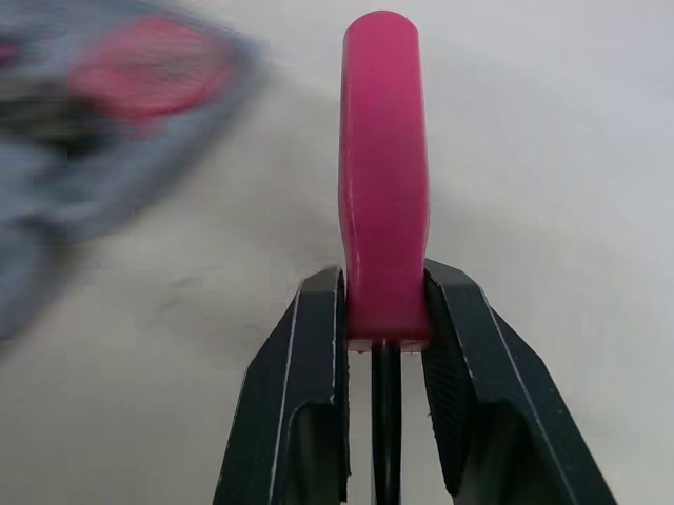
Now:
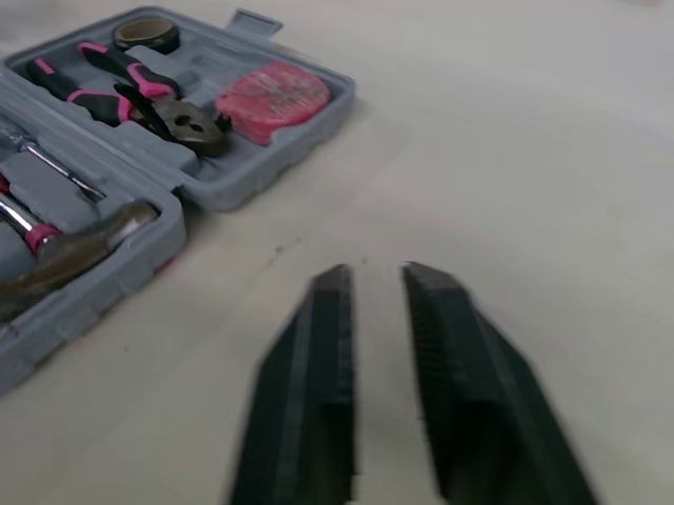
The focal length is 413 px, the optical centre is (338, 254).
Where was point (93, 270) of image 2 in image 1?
out of view
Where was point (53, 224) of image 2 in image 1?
out of view
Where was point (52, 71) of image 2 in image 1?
out of view
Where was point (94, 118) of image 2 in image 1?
out of view
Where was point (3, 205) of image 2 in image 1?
out of view
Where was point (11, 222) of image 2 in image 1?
out of view
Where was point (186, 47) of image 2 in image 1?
out of view
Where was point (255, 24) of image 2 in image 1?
out of view
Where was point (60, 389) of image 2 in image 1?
out of view
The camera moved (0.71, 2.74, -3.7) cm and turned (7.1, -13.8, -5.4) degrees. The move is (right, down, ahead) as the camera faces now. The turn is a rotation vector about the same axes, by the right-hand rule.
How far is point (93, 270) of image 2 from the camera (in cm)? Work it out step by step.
Match in image 1: out of view, so can't triangulate
Estimated depth ≈ 15.0 cm
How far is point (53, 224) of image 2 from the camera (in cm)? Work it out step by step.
Match in image 1: out of view, so can't triangulate
Estimated depth ≈ 17.1 cm
